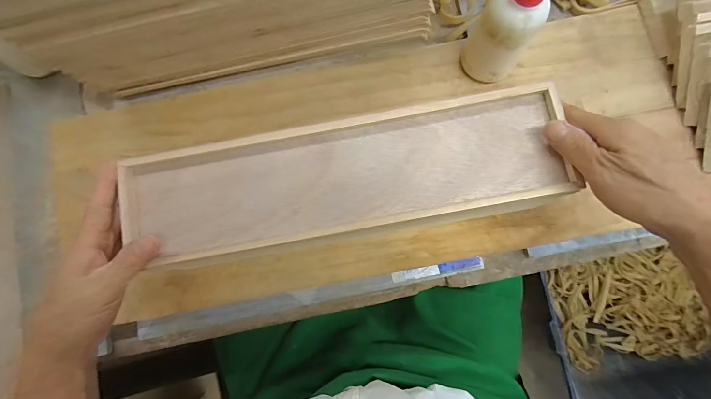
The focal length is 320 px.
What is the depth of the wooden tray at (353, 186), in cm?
27.6
